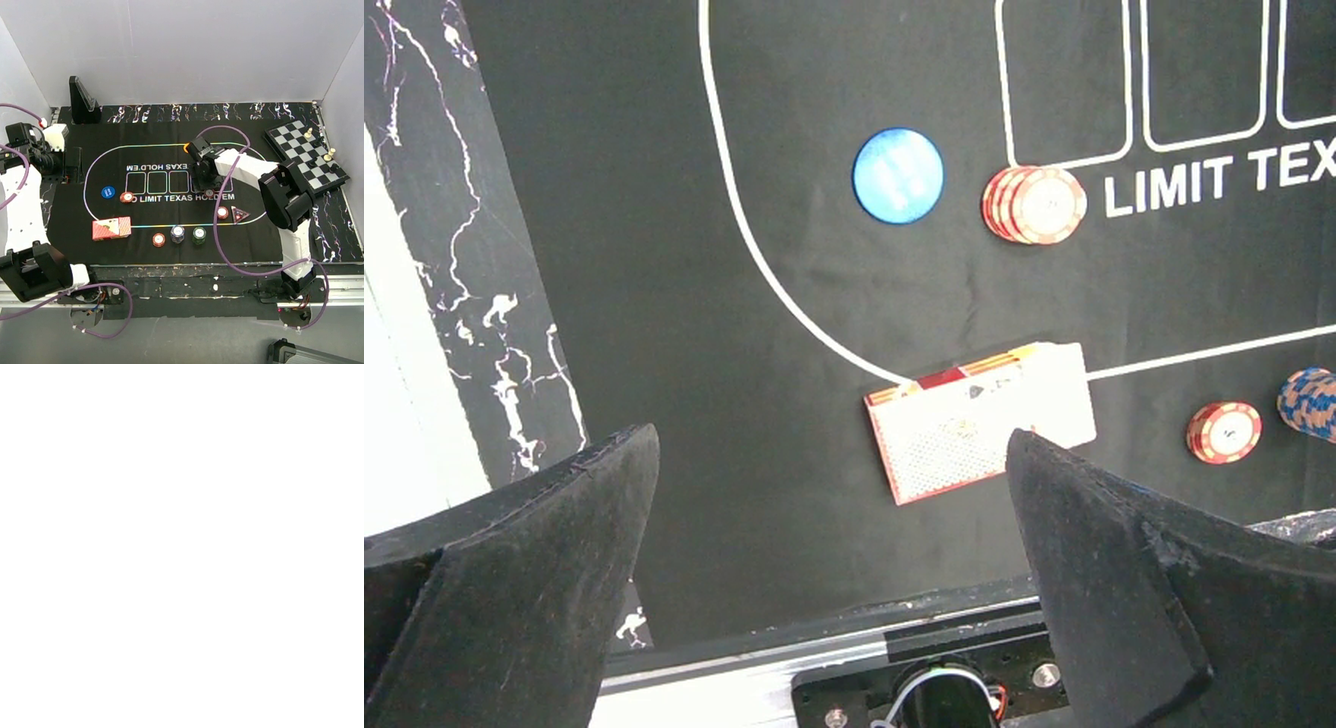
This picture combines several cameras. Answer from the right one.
How wide does the card deck seen at (981,438) measure?
Answer:
My estimate is 0.067 m.
How far does the camera sit from the blue chip seen at (897,174)?
Answer:
Around 0.318 m.
Estimate the distance from the camera to the card deck seen at (981,438).
Answer:
It's about 0.345 m away.
